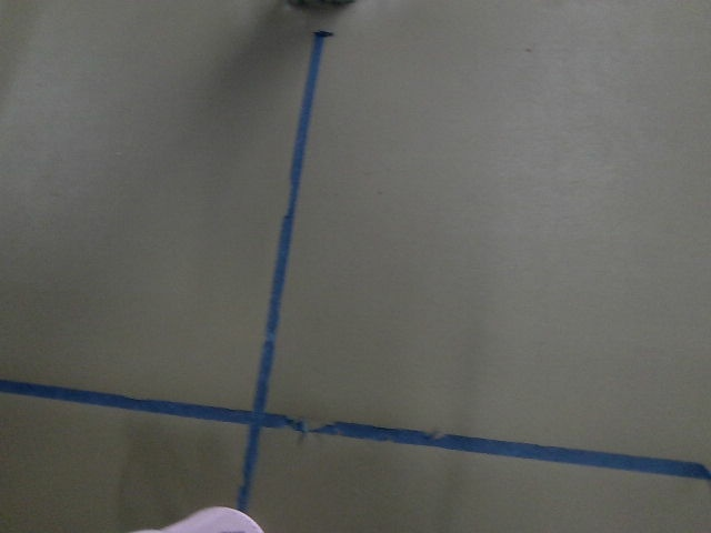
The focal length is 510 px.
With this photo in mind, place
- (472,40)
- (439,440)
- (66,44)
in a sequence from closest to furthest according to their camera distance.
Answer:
(439,440) < (472,40) < (66,44)

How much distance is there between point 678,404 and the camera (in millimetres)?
346

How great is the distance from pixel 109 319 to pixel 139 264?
5.0 centimetres

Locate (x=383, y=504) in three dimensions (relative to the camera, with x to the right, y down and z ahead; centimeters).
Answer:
(1.9, 16.6, 35.5)

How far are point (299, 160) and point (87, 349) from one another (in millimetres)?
234

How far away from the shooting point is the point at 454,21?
0.46 metres

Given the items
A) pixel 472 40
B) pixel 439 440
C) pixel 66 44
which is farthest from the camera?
pixel 66 44

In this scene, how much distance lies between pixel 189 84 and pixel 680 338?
45.6cm

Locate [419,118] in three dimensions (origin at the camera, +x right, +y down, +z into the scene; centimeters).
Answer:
(5.3, -12.4, 43.4)

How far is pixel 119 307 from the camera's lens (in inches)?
16.74

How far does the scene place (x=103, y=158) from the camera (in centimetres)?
46.9

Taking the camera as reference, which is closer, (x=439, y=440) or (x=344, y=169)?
(x=439, y=440)

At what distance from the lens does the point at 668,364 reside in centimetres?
35.4

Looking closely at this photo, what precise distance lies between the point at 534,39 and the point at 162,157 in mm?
341

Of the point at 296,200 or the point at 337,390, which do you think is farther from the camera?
the point at 296,200

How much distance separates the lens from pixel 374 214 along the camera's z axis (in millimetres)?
416

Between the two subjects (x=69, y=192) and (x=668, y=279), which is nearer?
(x=668, y=279)

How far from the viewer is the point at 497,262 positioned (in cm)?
39.0

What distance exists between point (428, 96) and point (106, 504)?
16.19 inches

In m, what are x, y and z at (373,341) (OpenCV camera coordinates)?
(0.013, 0.058, 0.387)

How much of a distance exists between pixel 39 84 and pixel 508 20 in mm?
450

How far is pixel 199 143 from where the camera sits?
0.46 m

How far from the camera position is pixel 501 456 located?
0.35m
